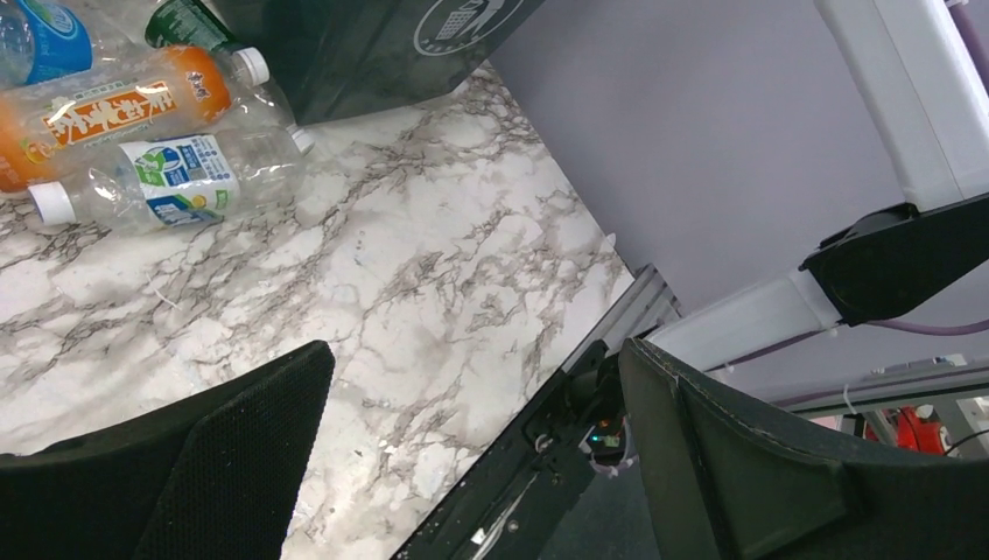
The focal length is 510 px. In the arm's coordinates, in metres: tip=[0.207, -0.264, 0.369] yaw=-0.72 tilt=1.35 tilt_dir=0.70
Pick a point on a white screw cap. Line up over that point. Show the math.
White screw cap: at (49, 197)
Going straight down, the gripper lands at: (241, 457)
Offset right in the picture ≈ -0.168 m
Offset up in the picture ≈ 0.165 m
Picture right, in the arm's axes = (cos(yaw), sin(yaw)) = (cos(-0.72), sin(-0.72)) = (0.752, -0.659)
Picture up, in the arm's axes = (-sin(yaw), cos(yaw)) = (0.659, 0.752)
Move = offset right × picture right + offset up × picture up = -0.168 × (0.752, -0.659) + 0.165 × (0.659, 0.752) = (-0.018, 0.235) m
Target = tip + move = (0.207, -0.264) + (-0.018, 0.235) = (0.189, -0.029) m
Length of the move = √((-0.018)² + 0.235²) = 0.236 m
Lined up before the move (within 0.02 m)? 0.236 ≥ 0.02, so no
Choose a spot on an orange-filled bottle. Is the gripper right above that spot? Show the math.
Orange-filled bottle: at (149, 98)
Going straight down, the gripper lands at: (241, 457)
Offset right in the picture ≈ -0.129 m
Offset up in the picture ≈ 0.252 m
Picture right, in the arm's axes = (cos(yaw), sin(yaw)) = (cos(-0.72), sin(-0.72)) = (0.752, -0.659)
Picture up, in the arm's axes = (-sin(yaw), cos(yaw)) = (0.659, 0.752)
Move = offset right × picture right + offset up × picture up = -0.129 × (0.752, -0.659) + 0.252 × (0.659, 0.752) = (0.069, 0.275) m
Target = tip + move = (0.207, -0.264) + (0.069, 0.275) = (0.276, 0.011) m
Length of the move = √(0.069² + 0.275²) = 0.284 m
Lined up (within 0.02 m)? 0.284 ≥ 0.02, so no
